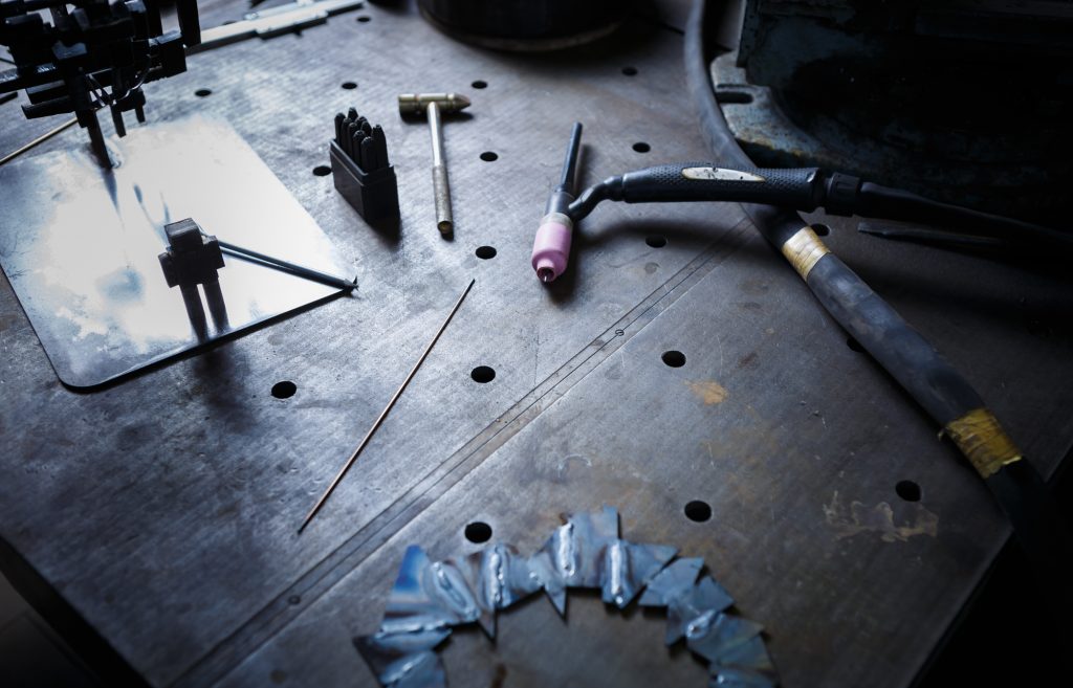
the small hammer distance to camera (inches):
35.2
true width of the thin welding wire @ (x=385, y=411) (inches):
0.1
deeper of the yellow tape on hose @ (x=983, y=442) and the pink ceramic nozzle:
pink ceramic nozzle
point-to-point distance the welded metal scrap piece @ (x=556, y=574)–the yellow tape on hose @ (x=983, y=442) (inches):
8.9
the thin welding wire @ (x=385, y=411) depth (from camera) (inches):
28.0
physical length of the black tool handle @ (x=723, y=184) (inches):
4.8
